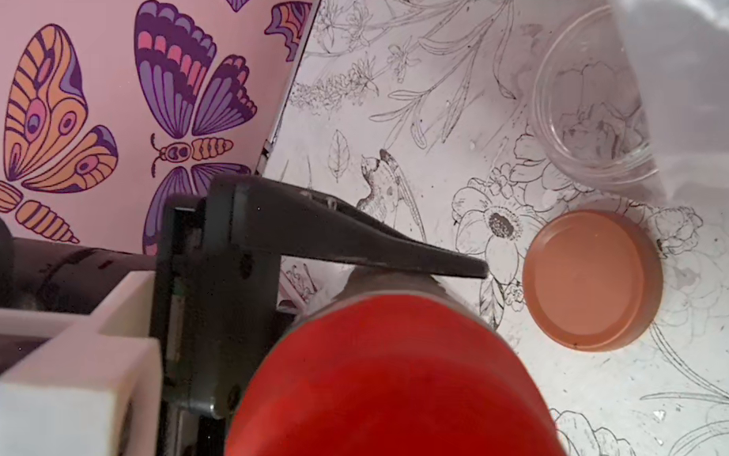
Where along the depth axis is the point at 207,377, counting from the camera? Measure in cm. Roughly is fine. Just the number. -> 17
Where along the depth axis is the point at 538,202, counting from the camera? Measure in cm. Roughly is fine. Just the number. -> 37
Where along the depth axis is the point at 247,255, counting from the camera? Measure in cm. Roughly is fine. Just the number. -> 17
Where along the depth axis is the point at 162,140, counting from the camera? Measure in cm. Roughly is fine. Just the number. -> 66
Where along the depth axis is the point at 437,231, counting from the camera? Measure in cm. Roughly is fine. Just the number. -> 44
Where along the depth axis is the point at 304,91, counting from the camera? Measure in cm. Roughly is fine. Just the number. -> 60
